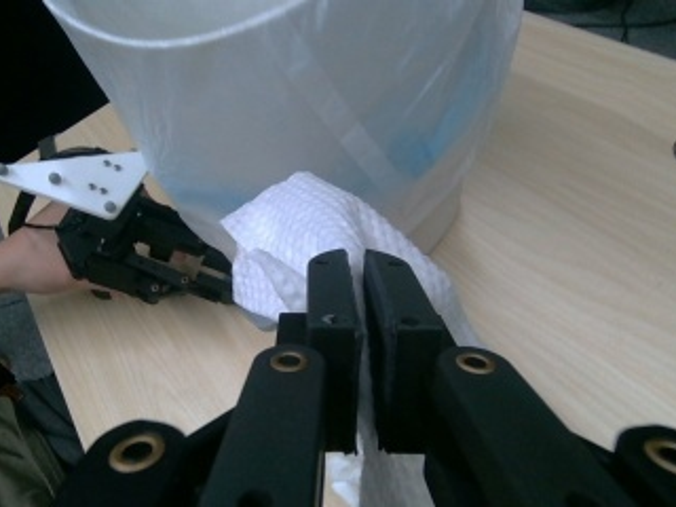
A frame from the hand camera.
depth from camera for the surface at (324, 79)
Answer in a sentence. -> The surface at (324, 79) sits 17.2cm from the camera.
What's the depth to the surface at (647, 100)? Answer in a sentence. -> From the viewpoint of this photo, the surface at (647, 100) is 41.7cm away.
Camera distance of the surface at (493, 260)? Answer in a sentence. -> By my estimate, the surface at (493, 260) is 35.8cm from the camera.
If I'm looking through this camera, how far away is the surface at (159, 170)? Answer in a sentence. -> From where the picture was taken, the surface at (159, 170) is about 23.5cm away.
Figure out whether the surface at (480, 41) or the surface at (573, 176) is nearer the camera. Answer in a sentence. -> For the surface at (573, 176) versus the surface at (480, 41), closer to the camera is the surface at (480, 41).
